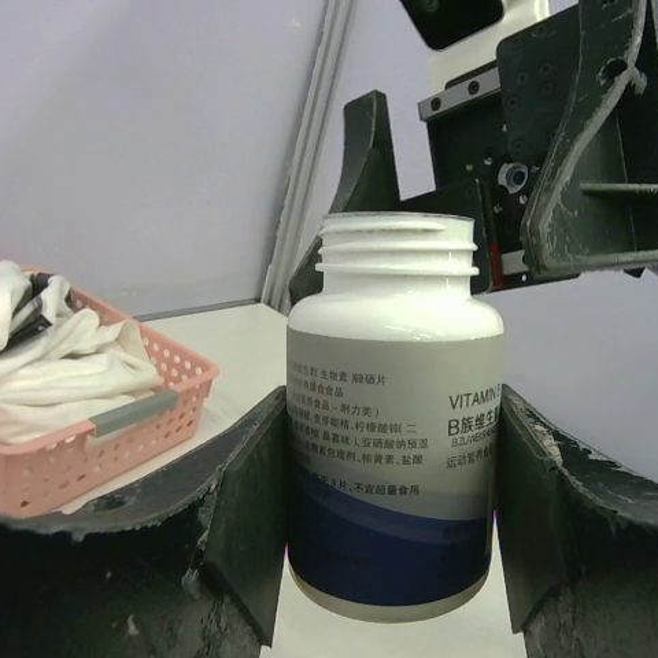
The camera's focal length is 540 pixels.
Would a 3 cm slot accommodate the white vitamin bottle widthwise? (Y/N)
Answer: N
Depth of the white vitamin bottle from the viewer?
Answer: around 10.1 cm
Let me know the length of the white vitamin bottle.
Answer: around 8.2 cm
